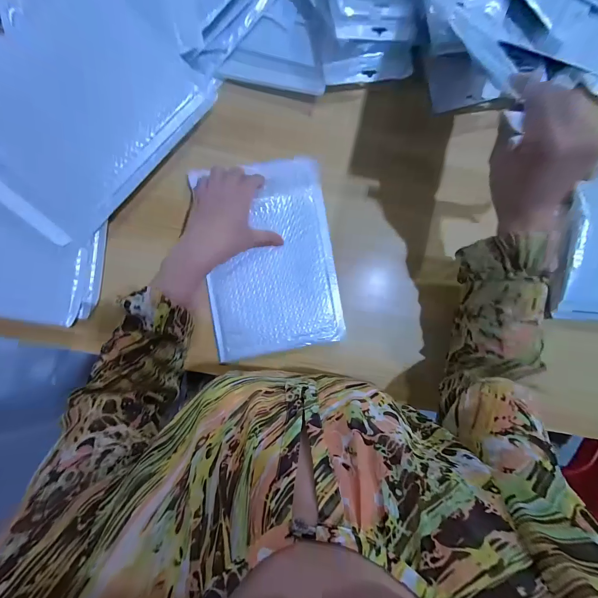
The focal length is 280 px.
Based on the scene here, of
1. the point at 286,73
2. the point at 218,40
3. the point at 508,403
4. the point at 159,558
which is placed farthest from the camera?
the point at 286,73

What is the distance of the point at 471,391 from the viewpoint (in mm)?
317

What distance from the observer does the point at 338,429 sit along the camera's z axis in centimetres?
22.9

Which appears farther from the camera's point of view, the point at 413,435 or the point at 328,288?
the point at 328,288

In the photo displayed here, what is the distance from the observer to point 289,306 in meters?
0.40

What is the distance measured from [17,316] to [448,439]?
0.67m

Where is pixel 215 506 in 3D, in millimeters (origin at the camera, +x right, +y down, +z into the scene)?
(-50, 124, 170)

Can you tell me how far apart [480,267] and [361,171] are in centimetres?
27.7

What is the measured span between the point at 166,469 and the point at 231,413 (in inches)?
2.22

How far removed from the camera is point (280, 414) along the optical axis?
24.0 cm

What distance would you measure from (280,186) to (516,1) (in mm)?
384

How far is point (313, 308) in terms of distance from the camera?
0.40 metres

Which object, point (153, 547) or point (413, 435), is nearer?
point (153, 547)

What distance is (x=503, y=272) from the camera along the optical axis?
306 mm

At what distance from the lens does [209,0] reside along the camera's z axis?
350 mm

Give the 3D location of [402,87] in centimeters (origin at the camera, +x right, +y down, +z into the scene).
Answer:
(16.0, -32.7, 43.8)

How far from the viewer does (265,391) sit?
0.26m

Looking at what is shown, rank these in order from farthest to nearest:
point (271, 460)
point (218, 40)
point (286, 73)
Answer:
point (286, 73) > point (218, 40) > point (271, 460)

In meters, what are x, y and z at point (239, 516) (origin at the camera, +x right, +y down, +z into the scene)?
(-0.033, 0.122, 0.158)

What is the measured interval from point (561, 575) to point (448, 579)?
66 mm

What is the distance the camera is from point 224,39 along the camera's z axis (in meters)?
0.37

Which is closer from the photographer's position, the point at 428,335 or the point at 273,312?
the point at 273,312

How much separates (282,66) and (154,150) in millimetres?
221
